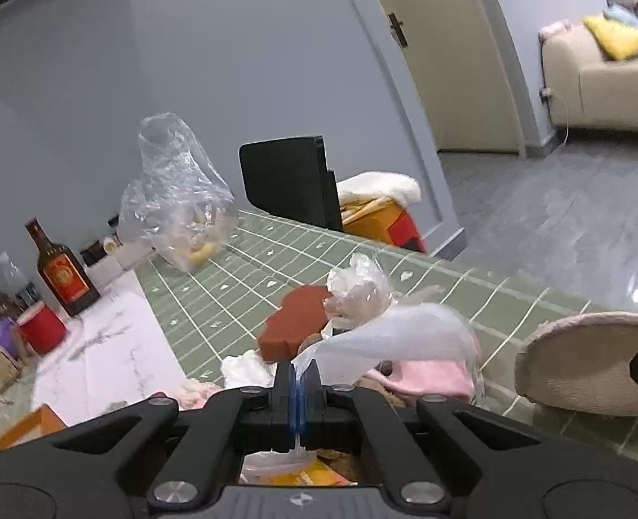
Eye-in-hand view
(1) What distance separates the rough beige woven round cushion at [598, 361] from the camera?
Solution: Measured from the camera, the rough beige woven round cushion at [598, 361] is 0.18 metres away.
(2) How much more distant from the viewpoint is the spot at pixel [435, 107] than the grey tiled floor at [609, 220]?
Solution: Relative to the grey tiled floor at [609, 220], the spot at pixel [435, 107] is further back by 1.28 metres.
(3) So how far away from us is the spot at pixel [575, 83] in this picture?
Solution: The camera depth at the spot at pixel [575, 83] is 1.94 metres.
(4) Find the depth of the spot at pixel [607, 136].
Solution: The estimated depth of the spot at pixel [607, 136] from the camera is 2.12 metres.
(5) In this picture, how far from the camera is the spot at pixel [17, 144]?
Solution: The camera sees the spot at pixel [17, 144] at a depth of 0.88 metres.
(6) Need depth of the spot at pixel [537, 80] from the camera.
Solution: The estimated depth of the spot at pixel [537, 80] from the camera is 2.11 metres.
